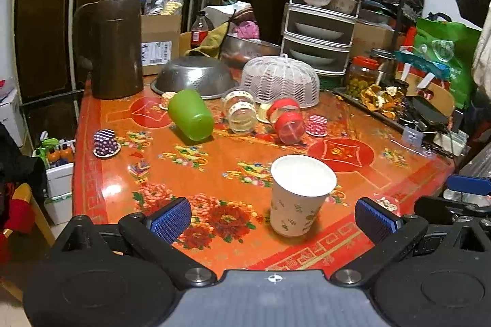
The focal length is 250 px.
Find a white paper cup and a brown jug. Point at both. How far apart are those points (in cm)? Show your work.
White paper cup: pixel (300, 196), depth ≈ 23.6 cm
Brown jug: pixel (116, 60), depth ≈ 50.2 cm
Difference across the image ≈ 46.8 cm
Depth difference = 50.2 - 23.6 = 26.6 cm
Total distance = √(difference across the image² + depth difference²) = √(46.8² + 26.6²) = 53.8 cm
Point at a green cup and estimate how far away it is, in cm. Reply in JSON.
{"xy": [190, 114], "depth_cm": 40.1}
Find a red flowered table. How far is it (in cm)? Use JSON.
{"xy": [238, 159], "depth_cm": 40.7}
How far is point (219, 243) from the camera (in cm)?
26.4
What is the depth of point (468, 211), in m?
0.12
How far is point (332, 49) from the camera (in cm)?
75.5
